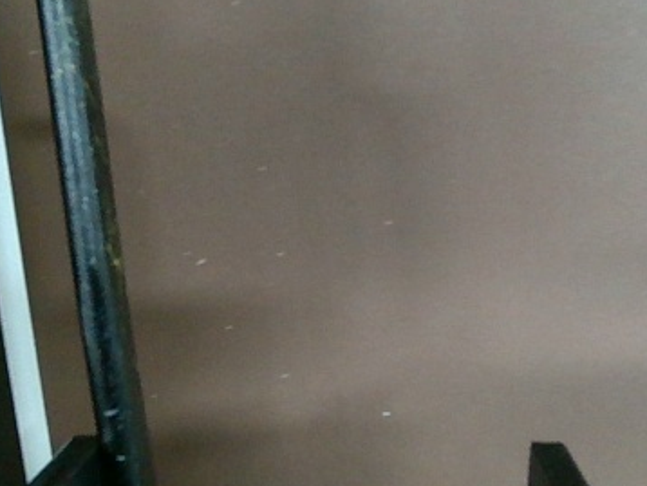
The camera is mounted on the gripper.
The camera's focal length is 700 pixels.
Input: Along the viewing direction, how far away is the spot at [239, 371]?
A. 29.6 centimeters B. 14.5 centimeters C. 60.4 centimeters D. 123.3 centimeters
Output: A
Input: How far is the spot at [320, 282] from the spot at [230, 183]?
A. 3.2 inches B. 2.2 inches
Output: B
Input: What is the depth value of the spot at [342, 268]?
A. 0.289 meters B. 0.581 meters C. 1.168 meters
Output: A
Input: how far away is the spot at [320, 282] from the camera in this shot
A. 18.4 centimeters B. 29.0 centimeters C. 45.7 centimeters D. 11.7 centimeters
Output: B
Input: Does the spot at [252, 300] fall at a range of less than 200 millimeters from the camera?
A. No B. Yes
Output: A
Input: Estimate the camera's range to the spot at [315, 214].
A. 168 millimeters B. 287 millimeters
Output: B
